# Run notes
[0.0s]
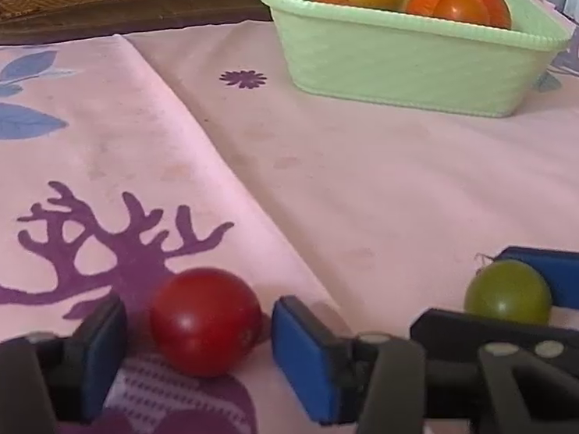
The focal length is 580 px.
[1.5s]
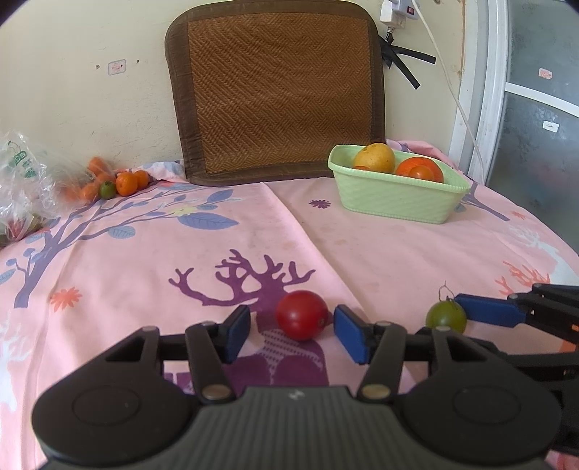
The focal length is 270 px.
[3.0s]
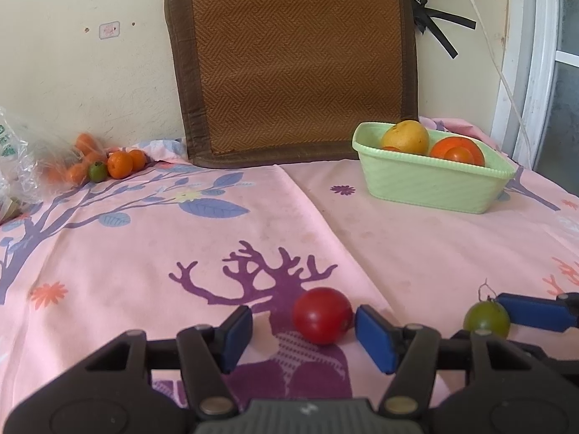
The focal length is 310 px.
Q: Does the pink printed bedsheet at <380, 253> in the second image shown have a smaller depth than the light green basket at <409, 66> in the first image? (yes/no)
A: yes
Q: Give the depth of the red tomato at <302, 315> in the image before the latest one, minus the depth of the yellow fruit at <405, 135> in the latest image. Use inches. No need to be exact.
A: -8 inches
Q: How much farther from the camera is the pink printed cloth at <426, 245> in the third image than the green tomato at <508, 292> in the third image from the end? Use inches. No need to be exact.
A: 3 inches
